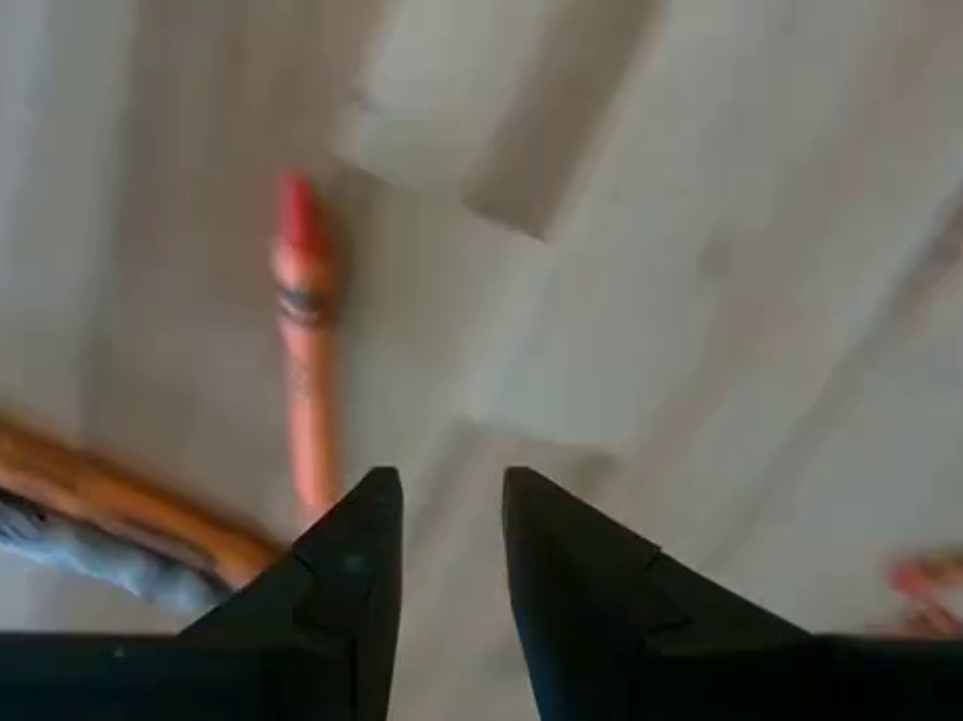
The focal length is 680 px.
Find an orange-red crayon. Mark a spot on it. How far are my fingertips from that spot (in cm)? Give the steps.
Where the fingertips would meet: pixel (460, 503), depth ≈ 11.0 cm
Orange-red crayon: pixel (30, 465), depth ≈ 11.9 cm
Forward = object depth - fingertip depth = 11.9 - 11.0 = 0.9 cm
Right of the fingertips ≈ -7.4 cm
Down from the fingertips ≈ -0.5 cm
Total distance = √(forward² + right² + down²) = √(0.9² + (-7.4)² + (-0.5)²) = 7.5 cm
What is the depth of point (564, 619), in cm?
7.6
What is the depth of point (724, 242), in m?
0.140
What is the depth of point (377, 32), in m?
0.105
